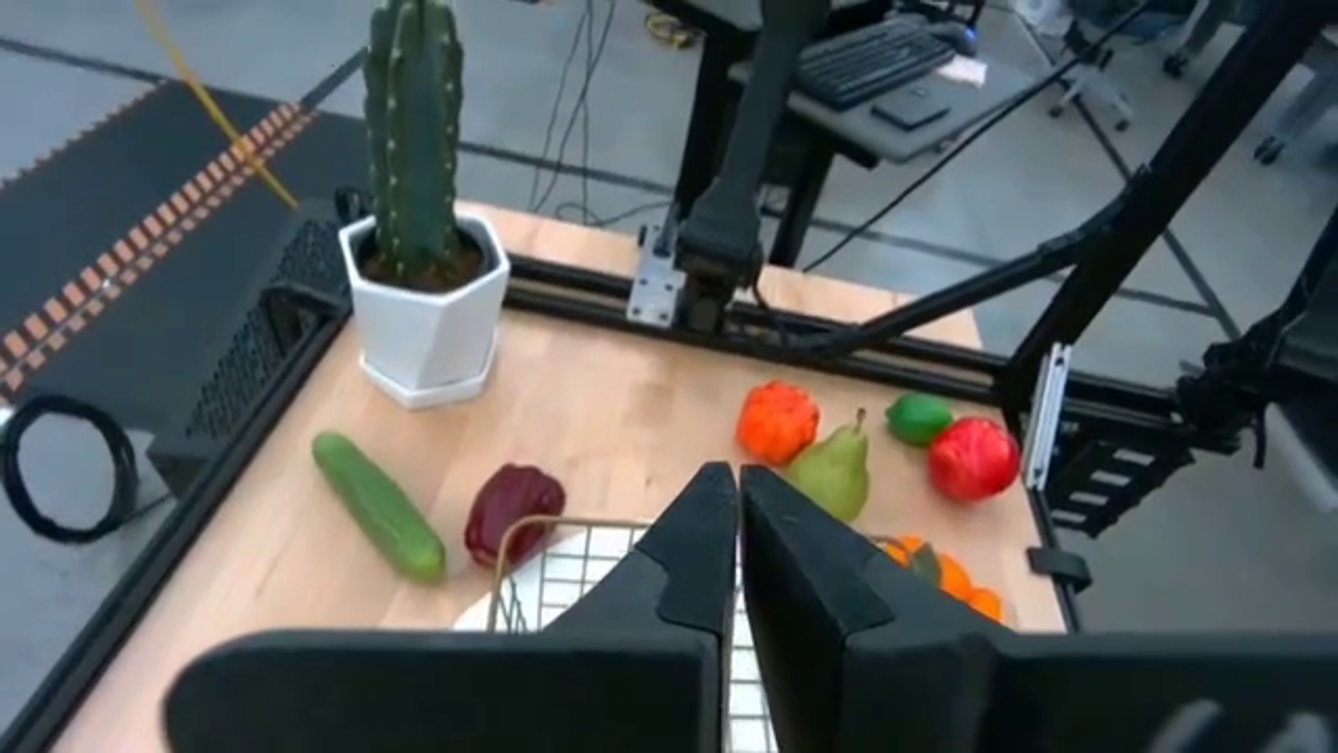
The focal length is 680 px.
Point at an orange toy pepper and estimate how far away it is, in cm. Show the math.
Pixel: (778, 417)
Edges: (741, 411), (814, 435)
Size in pixels = √((814 - 741)² + (435 - 411)²) = 77 px
Real size ≈ 7.3 cm
Distance = focal length · real size / size in pixels = 680 · 7.3 / 77 = 64.5 cm
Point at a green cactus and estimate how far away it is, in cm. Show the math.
Pixel: (414, 55)
Edges: (371, 139), (458, 139)
Size in pixels = 458 - 371 = 87 px
Real size ≈ 6.0 cm
Distance = focal length · real size / size in pixels = 680 · 6.0 / 87 = 46.9 cm
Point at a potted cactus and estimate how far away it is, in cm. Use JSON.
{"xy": [425, 254], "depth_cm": 55.6}
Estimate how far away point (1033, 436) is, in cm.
71.1
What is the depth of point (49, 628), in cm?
119.4
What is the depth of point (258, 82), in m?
2.602
